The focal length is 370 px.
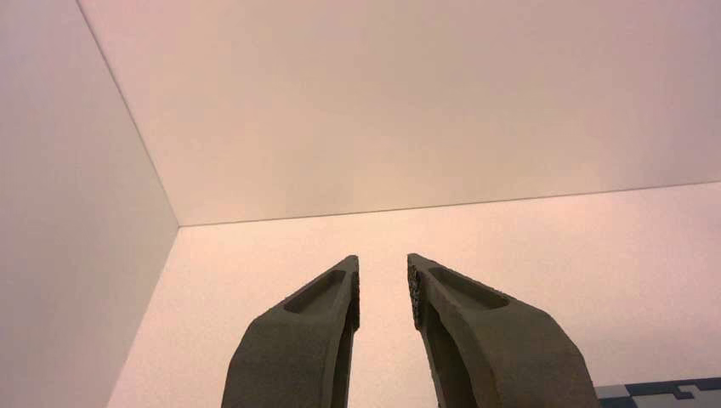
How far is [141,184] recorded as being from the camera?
0.53 metres

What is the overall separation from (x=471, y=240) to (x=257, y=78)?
39.3cm

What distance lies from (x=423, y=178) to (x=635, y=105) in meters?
0.33

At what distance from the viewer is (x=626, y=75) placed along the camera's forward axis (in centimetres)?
51.9

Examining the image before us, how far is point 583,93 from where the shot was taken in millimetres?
532

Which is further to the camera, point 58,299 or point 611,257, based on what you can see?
point 611,257

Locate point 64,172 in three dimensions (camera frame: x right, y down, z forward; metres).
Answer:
(-0.319, -0.037, 0.394)

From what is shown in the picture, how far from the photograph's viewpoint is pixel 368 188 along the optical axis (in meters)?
0.61

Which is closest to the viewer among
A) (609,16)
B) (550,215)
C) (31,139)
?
(31,139)

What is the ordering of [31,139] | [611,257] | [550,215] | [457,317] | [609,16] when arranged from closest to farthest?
[457,317] → [31,139] → [609,16] → [611,257] → [550,215]

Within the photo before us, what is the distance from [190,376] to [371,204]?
1.176 ft

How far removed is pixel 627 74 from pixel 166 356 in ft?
2.39

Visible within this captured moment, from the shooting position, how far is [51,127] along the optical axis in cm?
38.2

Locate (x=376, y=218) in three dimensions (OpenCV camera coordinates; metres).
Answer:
(0.028, 0.020, 0.621)

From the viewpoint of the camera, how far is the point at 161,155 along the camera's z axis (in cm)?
54.6

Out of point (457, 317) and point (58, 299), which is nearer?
point (457, 317)

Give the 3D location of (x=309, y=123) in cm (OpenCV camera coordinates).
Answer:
(-7.1, -12.0, 52.9)

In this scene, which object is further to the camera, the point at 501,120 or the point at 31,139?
the point at 501,120

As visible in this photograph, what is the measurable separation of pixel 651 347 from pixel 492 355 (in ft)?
1.68

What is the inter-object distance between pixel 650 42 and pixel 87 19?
72.0 centimetres

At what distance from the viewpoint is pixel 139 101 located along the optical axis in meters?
0.50

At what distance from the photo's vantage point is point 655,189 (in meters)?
0.65

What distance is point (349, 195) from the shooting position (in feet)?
2.01
